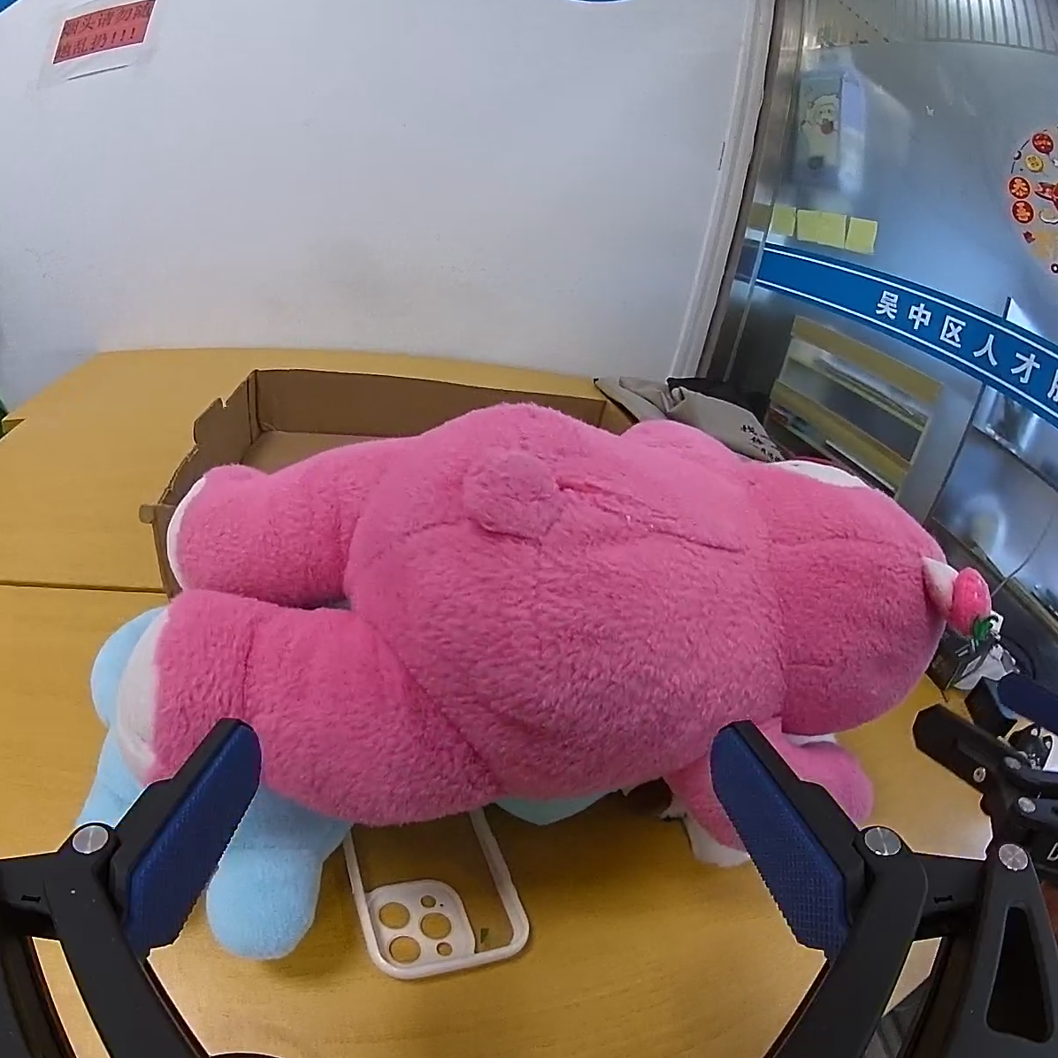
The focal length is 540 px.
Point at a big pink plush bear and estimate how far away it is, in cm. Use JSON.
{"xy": [538, 609], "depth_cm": 14.7}
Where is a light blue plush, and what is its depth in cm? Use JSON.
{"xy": [255, 866], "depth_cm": 17.0}
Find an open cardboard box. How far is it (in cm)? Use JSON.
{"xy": [281, 415], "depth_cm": 58.8}
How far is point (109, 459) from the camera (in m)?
0.518
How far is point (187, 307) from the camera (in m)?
0.897
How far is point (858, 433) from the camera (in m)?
0.837
